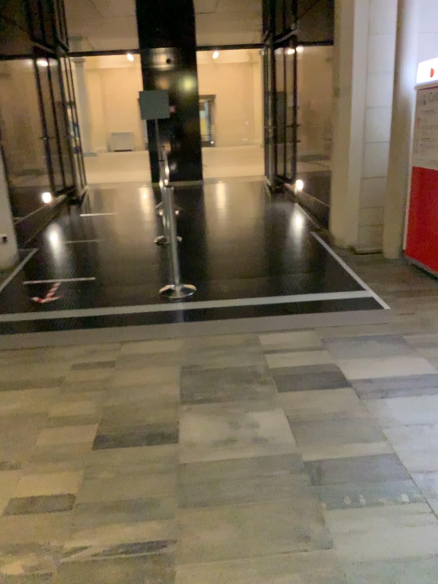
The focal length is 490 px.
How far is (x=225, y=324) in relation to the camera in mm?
3998

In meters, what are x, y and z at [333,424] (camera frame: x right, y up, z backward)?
(0.62, -0.74, -2.61)

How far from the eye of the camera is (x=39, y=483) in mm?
2271

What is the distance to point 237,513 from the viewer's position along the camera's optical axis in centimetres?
204

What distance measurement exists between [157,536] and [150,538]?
0.09 ft

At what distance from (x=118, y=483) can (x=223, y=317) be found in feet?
6.75

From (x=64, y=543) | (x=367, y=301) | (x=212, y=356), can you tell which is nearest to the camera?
(x=64, y=543)

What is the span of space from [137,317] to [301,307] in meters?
1.41

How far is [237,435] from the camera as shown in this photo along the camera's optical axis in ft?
8.41

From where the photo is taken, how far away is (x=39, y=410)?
2.87 m

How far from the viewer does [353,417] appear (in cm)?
266

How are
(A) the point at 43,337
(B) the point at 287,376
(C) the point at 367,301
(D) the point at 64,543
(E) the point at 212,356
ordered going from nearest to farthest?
(D) the point at 64,543
(B) the point at 287,376
(E) the point at 212,356
(A) the point at 43,337
(C) the point at 367,301

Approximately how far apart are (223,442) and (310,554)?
0.78 metres

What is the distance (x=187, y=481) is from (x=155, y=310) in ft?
7.22

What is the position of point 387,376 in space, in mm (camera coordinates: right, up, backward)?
(1063, -569, -3059)

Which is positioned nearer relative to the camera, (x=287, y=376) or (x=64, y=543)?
(x=64, y=543)

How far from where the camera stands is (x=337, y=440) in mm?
2479

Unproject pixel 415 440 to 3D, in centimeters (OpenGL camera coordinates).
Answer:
(98, -77, -244)

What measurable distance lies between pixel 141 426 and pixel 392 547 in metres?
1.38

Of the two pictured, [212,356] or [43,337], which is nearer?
[212,356]

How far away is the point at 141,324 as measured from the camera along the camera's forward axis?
13.4 feet

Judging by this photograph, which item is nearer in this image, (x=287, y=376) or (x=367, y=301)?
(x=287, y=376)

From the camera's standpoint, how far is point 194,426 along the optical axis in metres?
2.66
